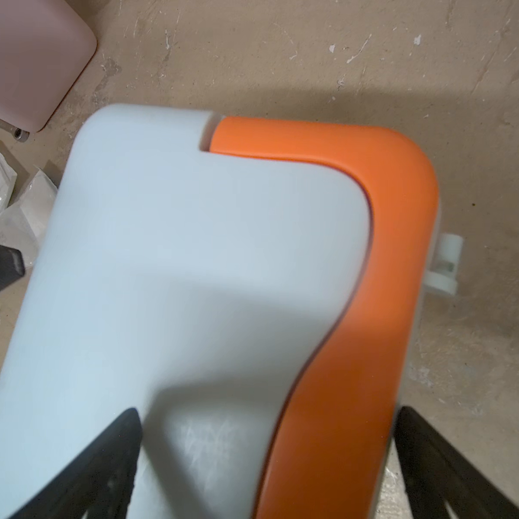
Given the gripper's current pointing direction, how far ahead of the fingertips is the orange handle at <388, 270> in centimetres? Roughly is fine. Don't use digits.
one centimetre
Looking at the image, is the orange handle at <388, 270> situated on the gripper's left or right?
right
